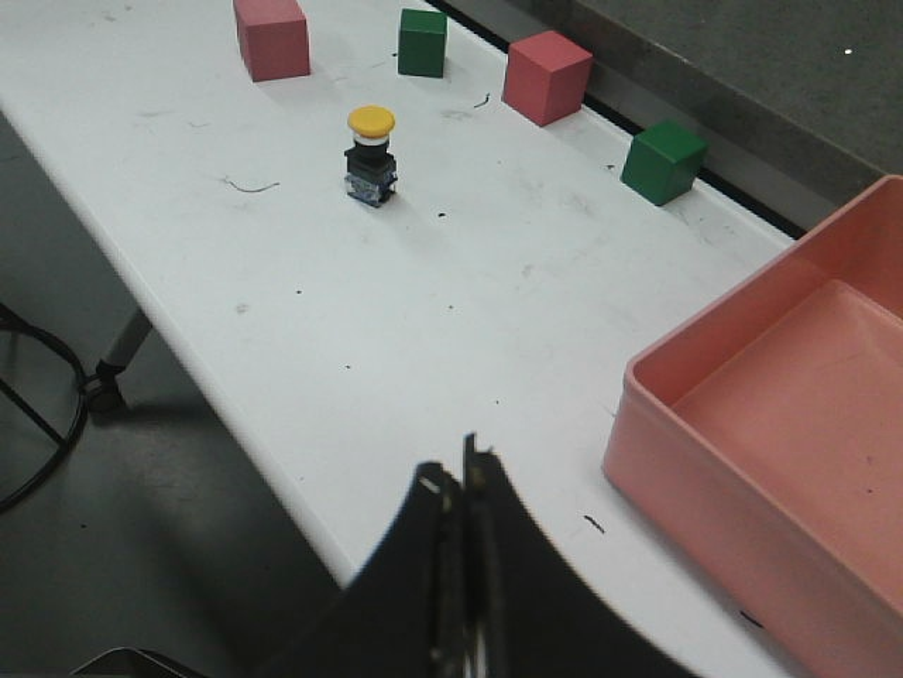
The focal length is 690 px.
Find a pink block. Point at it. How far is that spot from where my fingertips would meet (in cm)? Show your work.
Where the fingertips would meet: at (465, 513), depth ≈ 11.7 cm
Pink block: at (546, 76), depth ≈ 66.0 cm
Forward = object depth - fingertip depth = 66.0 - 11.7 = 54.3 cm
Right of the fingertips ≈ 9.1 cm
Down from the fingertips ≈ -26.4 cm
Total distance = √(forward² + right² + down²) = √(54.3² + 9.1² + (-26.4)²) = 61.1 cm
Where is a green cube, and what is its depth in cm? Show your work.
Pixel: (666, 154)
Edges: (645, 197), (679, 127)
Apparent span = √((679 - 645)² + (197 - 127)²) = 78 px
Actual span ≈ 6.6 cm
Distance = focal length × actual span / apparent span = 690 × 6.6 / 78 = 58.4 cm
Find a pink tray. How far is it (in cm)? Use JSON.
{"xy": [756, 444], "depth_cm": 46.5}
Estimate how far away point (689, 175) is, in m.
0.626
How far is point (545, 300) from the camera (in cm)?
54.4
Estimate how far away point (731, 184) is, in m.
0.640
